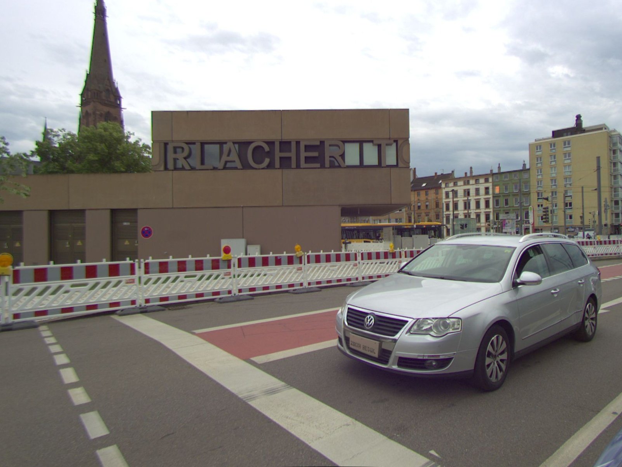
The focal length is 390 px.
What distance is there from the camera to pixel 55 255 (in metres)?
19.8

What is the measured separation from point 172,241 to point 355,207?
9239 mm

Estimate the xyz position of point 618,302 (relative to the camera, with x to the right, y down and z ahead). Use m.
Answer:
(6.62, 1.44, 7.99)

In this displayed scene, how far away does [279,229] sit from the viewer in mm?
19195

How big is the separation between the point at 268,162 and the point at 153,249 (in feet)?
22.8

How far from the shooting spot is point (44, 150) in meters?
63.8

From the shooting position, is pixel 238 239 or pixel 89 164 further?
pixel 89 164

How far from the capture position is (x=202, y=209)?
63.3 feet

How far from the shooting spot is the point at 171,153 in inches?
762

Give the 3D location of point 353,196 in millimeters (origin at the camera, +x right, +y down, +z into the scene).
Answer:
(2150, -1776, 19095)

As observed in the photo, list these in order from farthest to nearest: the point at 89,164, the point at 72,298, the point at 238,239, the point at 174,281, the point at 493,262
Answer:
the point at 89,164 > the point at 238,239 > the point at 174,281 > the point at 72,298 > the point at 493,262

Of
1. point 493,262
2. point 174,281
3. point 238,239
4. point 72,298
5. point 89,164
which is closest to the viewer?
point 493,262

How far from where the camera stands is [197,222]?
63.3 feet

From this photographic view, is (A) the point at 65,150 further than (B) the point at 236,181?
Yes

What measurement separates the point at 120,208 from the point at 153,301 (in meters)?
12.7

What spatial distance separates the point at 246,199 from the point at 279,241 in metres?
2.59

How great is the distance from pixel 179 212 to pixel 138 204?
6.57ft

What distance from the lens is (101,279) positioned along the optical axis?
8.16 metres

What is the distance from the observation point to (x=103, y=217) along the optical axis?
19.4 meters

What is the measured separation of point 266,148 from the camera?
1926 centimetres

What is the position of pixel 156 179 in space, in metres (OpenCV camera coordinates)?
(-7.56, -2.54, 19.38)

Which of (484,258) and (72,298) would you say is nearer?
(484,258)

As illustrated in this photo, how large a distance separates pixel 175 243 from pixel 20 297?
9215mm
